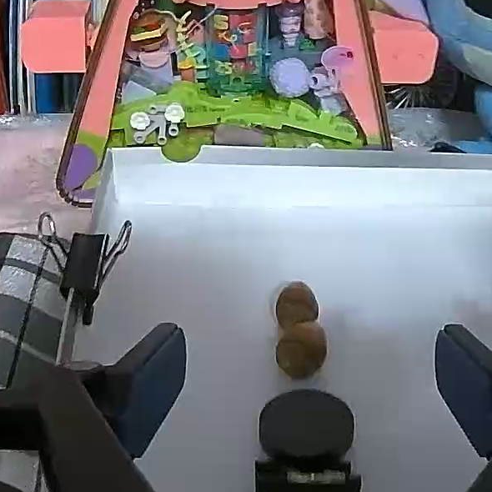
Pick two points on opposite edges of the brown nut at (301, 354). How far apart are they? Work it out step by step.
Actual size ≈ 2.2 cm
Opposite edges: (301, 322), (301, 379)
Apparent size = 379 - 322 = 57 px
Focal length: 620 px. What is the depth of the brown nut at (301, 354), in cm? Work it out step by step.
Depth = focal length * actual size / apparent size = 620 * 2.2 / 57 = 23.9 cm
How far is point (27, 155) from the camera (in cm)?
33.6
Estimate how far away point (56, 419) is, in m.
0.08
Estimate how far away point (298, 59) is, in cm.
31.2
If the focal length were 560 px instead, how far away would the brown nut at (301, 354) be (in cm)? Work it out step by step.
Depth = focal length * actual size / apparent size = 560 * 2.2 / 57 = 21.6 cm
